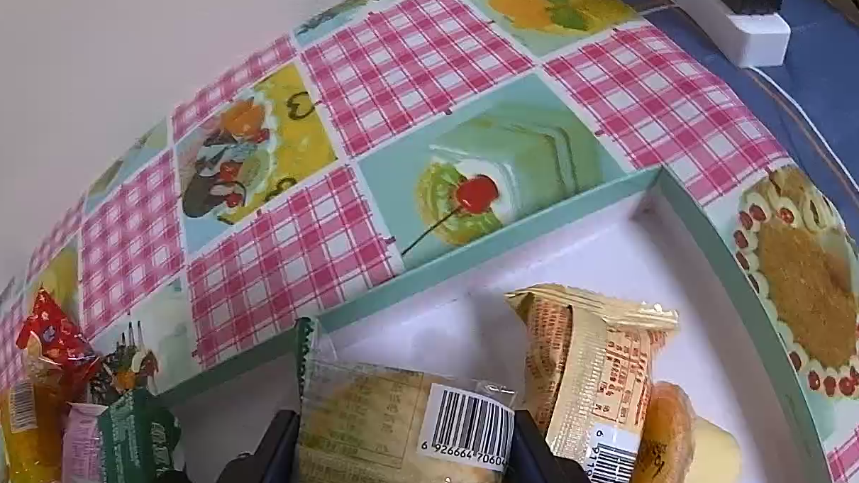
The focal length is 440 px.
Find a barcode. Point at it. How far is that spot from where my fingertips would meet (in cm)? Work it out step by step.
Where the fingertips would meet: pixel (401, 423), depth ≈ 12.9 cm
Barcode: pixel (467, 426), depth ≈ 10.0 cm
Forward = object depth - fingertip depth = 10.0 - 12.9 = -2.9 cm
Right of the fingertips ≈ 1.5 cm
Down from the fingertips ≈ -0.7 cm
Total distance = sqrt(forward^2 + right^2 + down^2) = sqrt((-2.9)^2 + 1.5^2 + (-0.7)^2) = 3.3 cm
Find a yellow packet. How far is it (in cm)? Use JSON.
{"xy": [593, 347], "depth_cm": 11.8}
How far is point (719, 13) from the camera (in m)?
0.163
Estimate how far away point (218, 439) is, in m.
0.200
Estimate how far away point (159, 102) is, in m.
0.315
